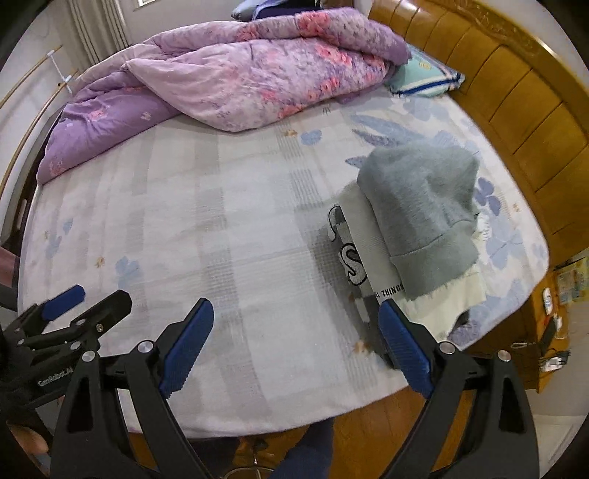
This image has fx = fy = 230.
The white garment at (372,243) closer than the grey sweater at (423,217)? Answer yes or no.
No.
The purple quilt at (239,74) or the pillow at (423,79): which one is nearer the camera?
The purple quilt.
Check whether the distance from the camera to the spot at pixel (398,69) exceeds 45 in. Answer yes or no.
No.
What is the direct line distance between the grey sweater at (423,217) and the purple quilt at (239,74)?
About 594 mm.
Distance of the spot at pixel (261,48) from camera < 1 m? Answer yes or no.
Yes.
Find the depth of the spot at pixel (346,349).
About 322 mm.
